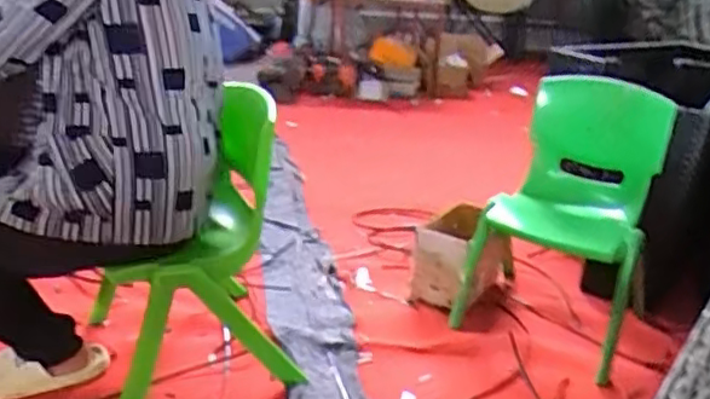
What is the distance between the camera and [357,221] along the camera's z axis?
2.032m

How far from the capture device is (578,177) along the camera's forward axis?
1596 mm

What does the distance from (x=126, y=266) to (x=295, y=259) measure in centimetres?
62.3

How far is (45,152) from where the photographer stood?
1.145m

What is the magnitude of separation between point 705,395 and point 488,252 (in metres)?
0.654

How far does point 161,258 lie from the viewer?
1.210m

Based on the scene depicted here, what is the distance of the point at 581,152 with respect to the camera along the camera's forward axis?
158.6cm

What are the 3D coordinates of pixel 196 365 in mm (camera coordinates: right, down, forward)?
(-294, 308, 1366)

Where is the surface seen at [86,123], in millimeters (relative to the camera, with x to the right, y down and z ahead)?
(-428, -120, 1173)

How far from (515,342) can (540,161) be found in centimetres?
39.8

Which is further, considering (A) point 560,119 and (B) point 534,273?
(B) point 534,273

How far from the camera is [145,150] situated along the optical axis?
126.2 centimetres

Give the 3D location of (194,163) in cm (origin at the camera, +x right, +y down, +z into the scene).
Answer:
(-27.0, -6.0, 123.6)

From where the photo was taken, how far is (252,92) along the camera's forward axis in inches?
51.54

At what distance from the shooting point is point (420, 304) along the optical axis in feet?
5.435

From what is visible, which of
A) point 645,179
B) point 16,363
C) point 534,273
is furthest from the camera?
point 534,273

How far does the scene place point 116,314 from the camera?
158.1cm

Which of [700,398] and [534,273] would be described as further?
[534,273]

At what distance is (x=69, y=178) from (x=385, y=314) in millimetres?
747

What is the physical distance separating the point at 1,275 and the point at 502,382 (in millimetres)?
902

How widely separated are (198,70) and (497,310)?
81.3 cm

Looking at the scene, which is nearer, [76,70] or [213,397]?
[76,70]

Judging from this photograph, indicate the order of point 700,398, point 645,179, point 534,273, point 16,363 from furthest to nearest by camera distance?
point 534,273 > point 645,179 > point 16,363 > point 700,398
